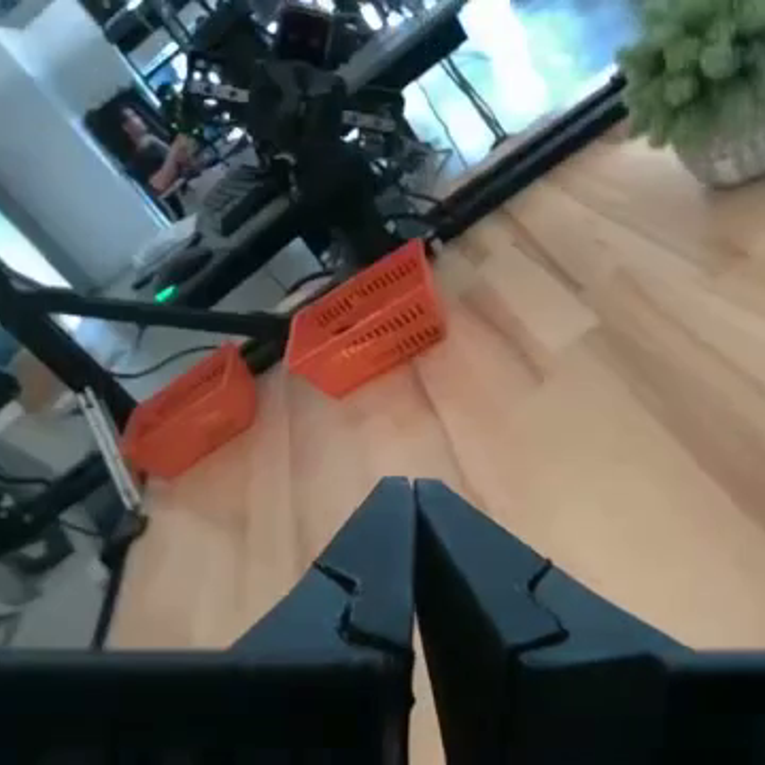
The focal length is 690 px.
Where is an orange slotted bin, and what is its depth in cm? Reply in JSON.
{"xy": [372, 321], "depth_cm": 59.4}
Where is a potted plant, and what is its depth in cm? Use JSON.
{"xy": [723, 64], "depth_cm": 43.2}
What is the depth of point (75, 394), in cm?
79.8
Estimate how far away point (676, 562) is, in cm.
31.5
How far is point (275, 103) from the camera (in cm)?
55.0
